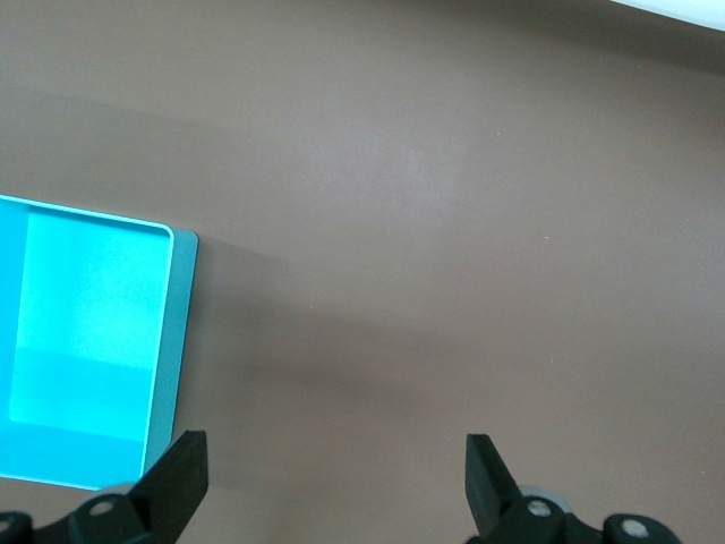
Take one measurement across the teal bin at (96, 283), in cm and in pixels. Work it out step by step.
Real size ≈ 33.4 cm
Edge pixels: (62, 485), (99, 213)
Size in pixels = sqrt((99 - 62)^2 + (485 - 213)^2) = 275 px
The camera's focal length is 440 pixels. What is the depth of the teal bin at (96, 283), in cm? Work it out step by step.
Distance = focal length * real size / size in pixels = 440 * 33.4 / 275 = 53.4 cm
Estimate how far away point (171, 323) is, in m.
0.525
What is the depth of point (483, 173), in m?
0.565
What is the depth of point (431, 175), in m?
0.565
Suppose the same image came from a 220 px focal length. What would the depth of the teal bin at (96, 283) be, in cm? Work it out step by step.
Distance = focal length * real size / size in pixels = 220 * 33.4 / 275 = 26.7 cm
